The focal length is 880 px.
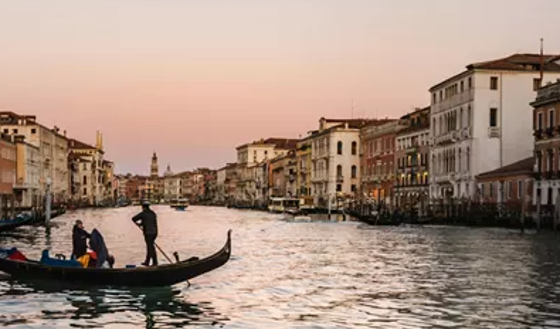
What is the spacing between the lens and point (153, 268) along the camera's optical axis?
1352cm

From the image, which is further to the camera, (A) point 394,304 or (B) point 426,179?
(B) point 426,179

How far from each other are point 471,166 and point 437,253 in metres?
28.7

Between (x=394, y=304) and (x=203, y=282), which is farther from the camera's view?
(x=203, y=282)

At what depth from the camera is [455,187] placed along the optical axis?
55799 millimetres

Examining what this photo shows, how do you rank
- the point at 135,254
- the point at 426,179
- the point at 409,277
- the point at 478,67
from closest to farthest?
the point at 409,277, the point at 135,254, the point at 478,67, the point at 426,179

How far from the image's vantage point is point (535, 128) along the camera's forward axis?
44.3 meters

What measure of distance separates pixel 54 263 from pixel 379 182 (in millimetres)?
62250

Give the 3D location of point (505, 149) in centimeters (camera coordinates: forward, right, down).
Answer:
(5280, 1273, -78)

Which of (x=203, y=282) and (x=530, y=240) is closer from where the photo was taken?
(x=203, y=282)

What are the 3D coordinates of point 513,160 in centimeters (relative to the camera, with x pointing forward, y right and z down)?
(5283, 1322, -13)

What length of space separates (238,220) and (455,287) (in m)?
50.8

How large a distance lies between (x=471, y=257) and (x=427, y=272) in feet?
16.2

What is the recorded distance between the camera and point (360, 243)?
3111cm

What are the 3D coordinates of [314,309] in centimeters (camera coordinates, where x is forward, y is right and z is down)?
(1244, 47, 204)

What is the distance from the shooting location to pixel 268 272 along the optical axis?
18657 millimetres

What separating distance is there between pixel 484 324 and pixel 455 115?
4541 cm

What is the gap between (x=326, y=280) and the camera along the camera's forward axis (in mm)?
17115

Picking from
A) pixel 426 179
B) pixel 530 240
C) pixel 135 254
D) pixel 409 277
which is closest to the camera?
pixel 409 277

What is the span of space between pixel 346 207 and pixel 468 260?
54.4 metres

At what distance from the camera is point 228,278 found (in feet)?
56.6

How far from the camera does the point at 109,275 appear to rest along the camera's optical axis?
13545 millimetres

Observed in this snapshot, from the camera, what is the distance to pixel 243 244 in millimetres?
31108
